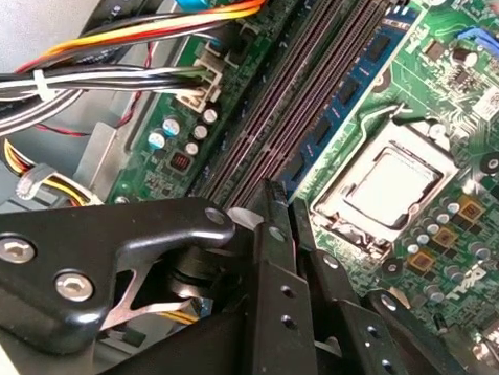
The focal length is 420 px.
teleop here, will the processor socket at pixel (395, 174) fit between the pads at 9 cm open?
Yes.

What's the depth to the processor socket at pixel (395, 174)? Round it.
The depth is 20 cm.

